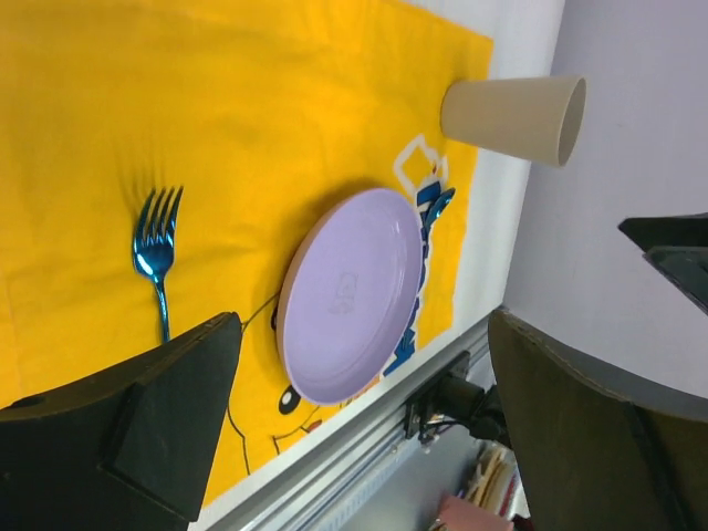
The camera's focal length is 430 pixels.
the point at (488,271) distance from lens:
0.741 m
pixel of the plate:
(352,293)
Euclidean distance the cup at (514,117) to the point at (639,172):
0.454 m
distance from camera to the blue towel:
not in this picture
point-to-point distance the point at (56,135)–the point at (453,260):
0.482 m
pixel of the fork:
(155,250)
